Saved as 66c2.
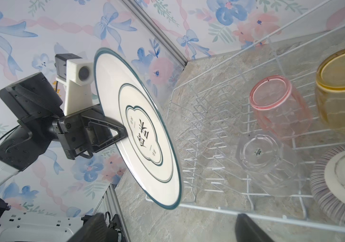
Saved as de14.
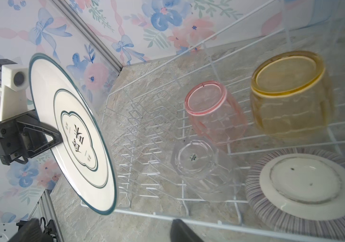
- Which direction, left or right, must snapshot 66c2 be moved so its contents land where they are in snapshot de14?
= left
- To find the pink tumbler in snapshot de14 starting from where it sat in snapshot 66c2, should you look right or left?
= left
